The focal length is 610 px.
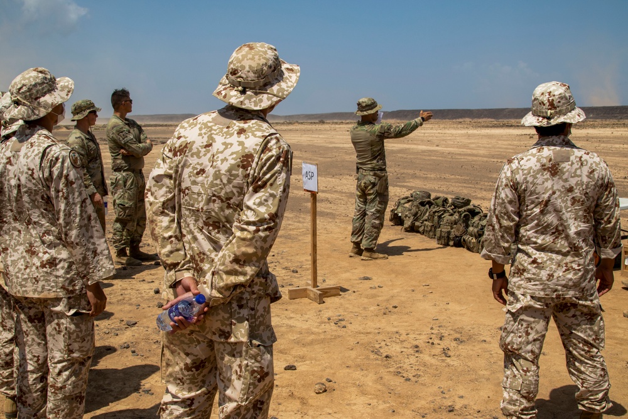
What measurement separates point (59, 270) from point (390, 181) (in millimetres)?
14925

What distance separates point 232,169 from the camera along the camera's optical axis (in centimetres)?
275

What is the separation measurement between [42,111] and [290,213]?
9.67 meters

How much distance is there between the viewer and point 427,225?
1066 cm

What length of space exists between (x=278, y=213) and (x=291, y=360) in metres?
3.04

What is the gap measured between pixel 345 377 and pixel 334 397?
14.5 inches

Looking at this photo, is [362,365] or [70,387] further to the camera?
[362,365]

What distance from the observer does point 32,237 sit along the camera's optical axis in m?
3.38

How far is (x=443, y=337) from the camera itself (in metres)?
6.02

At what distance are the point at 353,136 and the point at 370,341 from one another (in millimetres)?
3937

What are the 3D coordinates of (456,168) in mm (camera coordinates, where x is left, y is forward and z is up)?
(-4822, 20641, 1405)

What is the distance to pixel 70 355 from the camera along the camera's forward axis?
3.43 meters

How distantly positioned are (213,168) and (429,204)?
8.71 meters

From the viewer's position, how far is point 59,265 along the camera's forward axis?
11.0 ft

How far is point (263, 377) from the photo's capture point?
111 inches

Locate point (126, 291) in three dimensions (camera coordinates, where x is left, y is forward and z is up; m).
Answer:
(2.32, 7.52, -1.02)

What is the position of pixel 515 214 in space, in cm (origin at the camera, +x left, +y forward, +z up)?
(-126, 380, -3)

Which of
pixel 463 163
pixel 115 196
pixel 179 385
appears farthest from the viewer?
pixel 463 163

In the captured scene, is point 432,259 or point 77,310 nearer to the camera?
point 77,310

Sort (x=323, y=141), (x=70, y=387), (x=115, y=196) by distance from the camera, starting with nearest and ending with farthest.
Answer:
(x=70, y=387)
(x=115, y=196)
(x=323, y=141)

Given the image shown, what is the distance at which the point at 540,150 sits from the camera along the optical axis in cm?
375

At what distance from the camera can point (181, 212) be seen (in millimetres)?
2924
